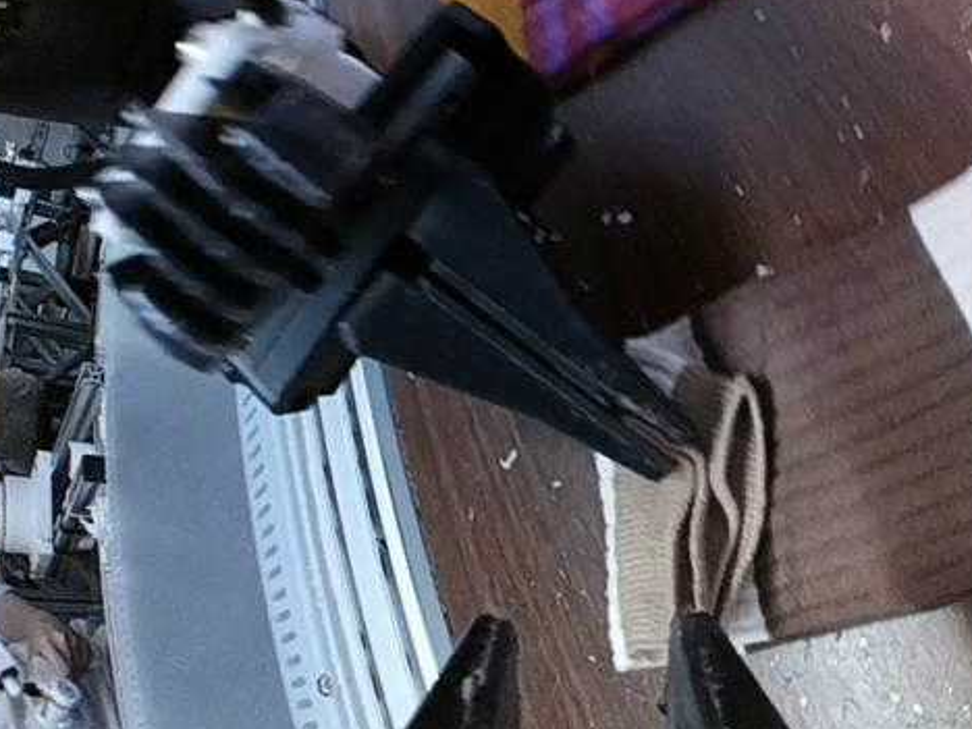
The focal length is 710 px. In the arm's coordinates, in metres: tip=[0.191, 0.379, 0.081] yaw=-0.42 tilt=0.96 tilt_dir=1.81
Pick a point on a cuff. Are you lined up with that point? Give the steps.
Cuff: pixel (707, 511)
Where the gripper would land if lowered vertically: (809, 573)
Offset right in the image: about -0.018 m
Offset up in the image: about 0.016 m
Image right, in the arm's axes = (cos(yaw), sin(yaw)) = (cos(-0.42), sin(-0.42)) = (0.913, -0.408)
Image up, in the arm's axes = (-sin(yaw), cos(yaw)) = (0.408, 0.913)
Move = offset right * image right + offset up * image up = -0.018 * (0.913, -0.408) + 0.016 * (0.408, 0.913) = (-0.010, 0.022) m
Goal = tip + move = (0.191, 0.379) + (-0.010, 0.022) = (0.181, 0.401) m
Length of the move = sqrt((-0.010)^2 + 0.022^2) = 0.024 m
Lined up (within 0.02 m)? 0.024 >= 0.02, so no
